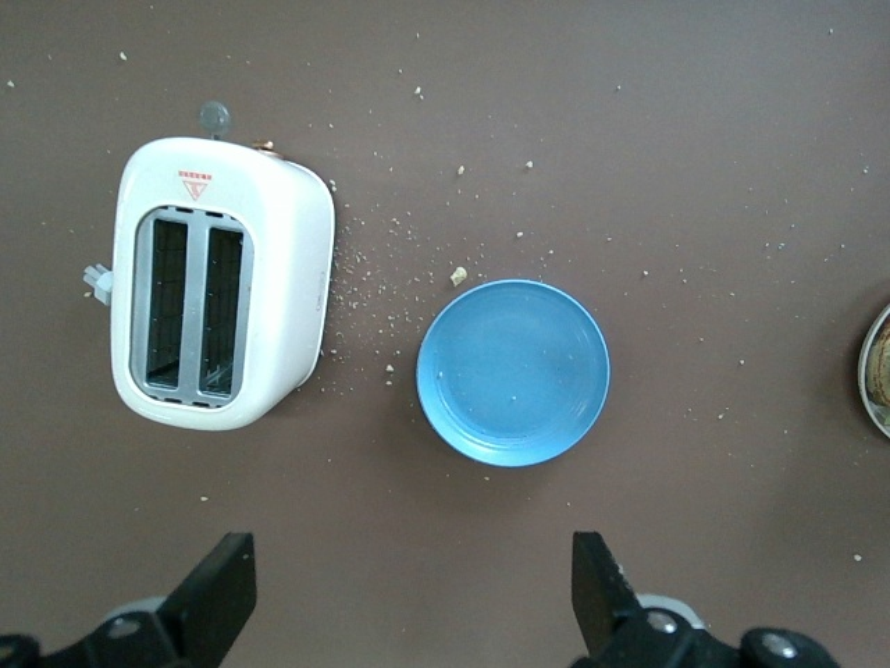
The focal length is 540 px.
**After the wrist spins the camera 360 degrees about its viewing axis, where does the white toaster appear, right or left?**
left

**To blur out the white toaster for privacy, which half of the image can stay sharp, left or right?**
right

